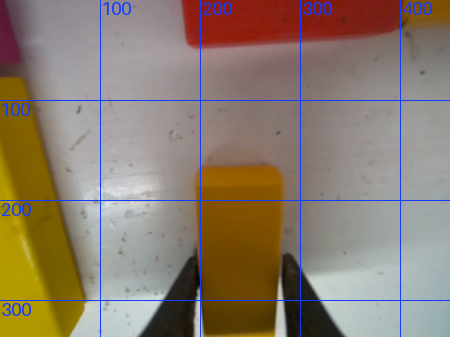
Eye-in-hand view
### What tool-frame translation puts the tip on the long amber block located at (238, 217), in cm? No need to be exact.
0 centimetres to the right, then 3 centimetres up, then 1 centimetre back

